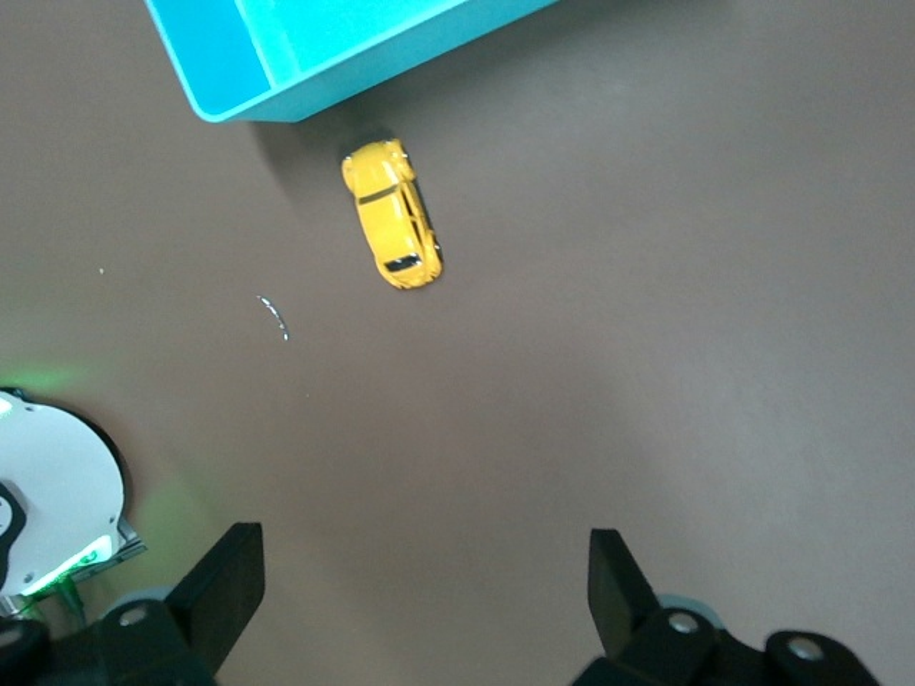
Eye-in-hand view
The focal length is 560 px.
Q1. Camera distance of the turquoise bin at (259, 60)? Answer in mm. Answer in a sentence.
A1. Measured from the camera, the turquoise bin at (259, 60) is 394 millimetres away.

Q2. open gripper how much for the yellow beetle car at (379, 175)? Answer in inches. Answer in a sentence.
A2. The width across the yellow beetle car at (379, 175) works out to 1.8 inches.

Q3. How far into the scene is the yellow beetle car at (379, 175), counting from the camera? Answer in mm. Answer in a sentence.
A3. The range from the camera to the yellow beetle car at (379, 175) is 383 millimetres.

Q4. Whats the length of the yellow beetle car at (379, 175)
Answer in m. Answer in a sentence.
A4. Measured along its longest side, the yellow beetle car at (379, 175) is about 0.105 metres.

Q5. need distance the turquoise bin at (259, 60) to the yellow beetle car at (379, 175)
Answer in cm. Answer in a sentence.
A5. Taking depth into account, the turquoise bin at (259, 60) and the yellow beetle car at (379, 175) are 12.4 centimetres apart.

